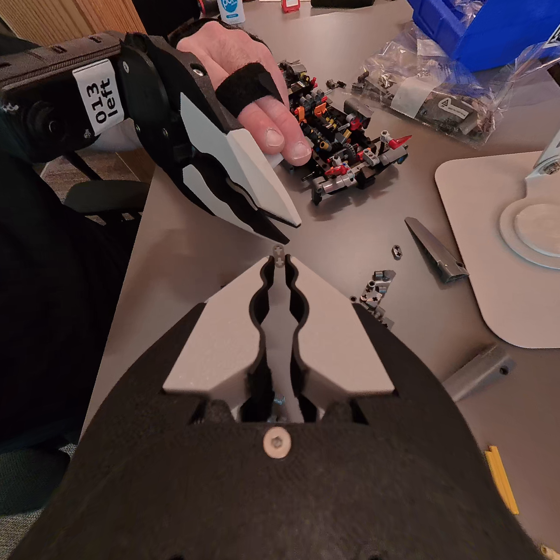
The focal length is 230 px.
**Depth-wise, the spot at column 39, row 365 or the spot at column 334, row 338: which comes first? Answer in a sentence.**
The spot at column 334, row 338 is closest.

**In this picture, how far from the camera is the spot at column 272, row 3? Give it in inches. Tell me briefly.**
Looks like 21.0 in.

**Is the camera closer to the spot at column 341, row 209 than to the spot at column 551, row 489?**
no

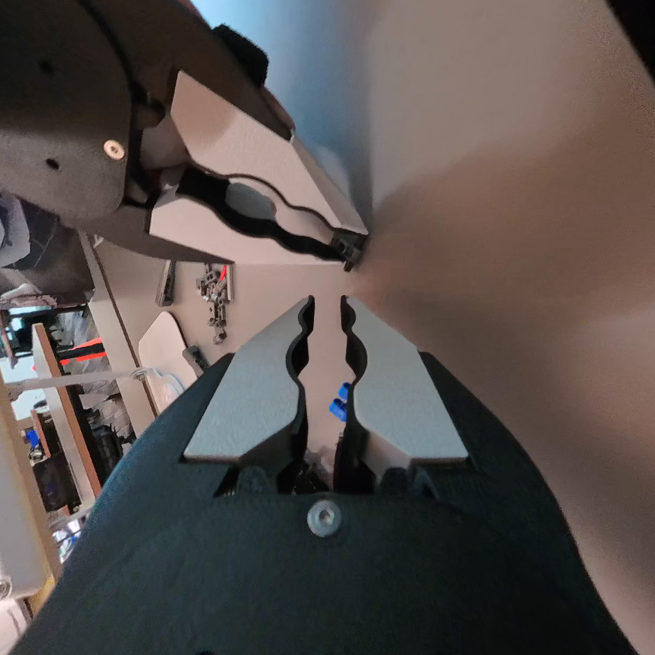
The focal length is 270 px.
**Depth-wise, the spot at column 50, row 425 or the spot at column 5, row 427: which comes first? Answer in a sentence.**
The spot at column 5, row 427 is closest.

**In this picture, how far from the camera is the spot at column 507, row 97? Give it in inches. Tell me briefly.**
Looks like 4.4 in.

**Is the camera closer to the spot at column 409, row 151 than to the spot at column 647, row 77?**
no

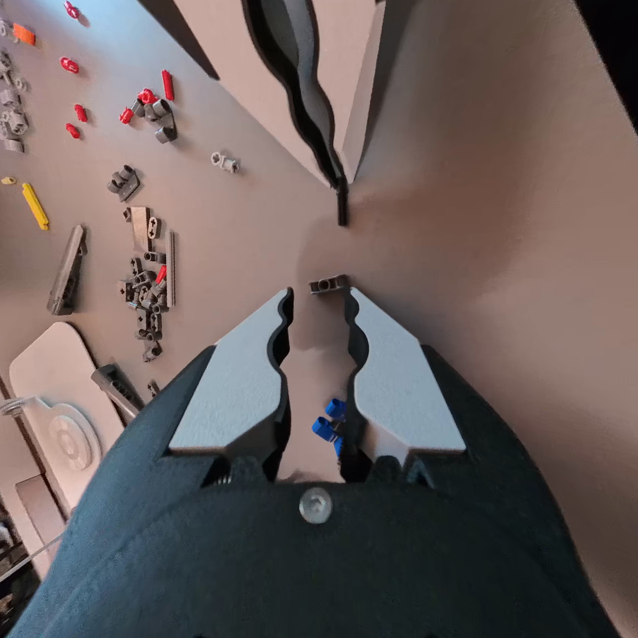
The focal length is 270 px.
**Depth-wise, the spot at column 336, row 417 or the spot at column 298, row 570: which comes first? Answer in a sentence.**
The spot at column 298, row 570 is closest.

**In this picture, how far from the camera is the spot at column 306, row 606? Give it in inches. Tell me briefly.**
Looks like 1.5 in.

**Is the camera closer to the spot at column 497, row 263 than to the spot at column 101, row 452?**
yes

